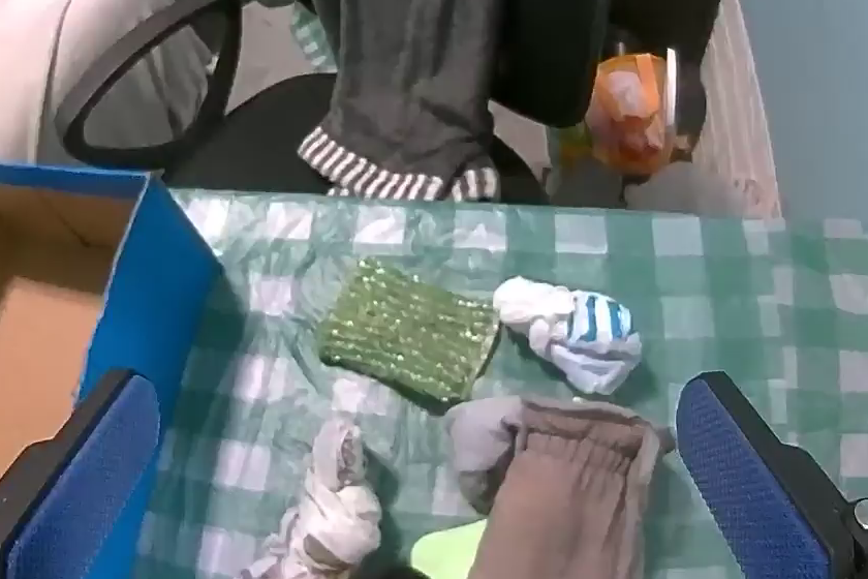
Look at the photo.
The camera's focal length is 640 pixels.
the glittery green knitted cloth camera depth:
396 millimeters.
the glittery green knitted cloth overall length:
104 millimeters.
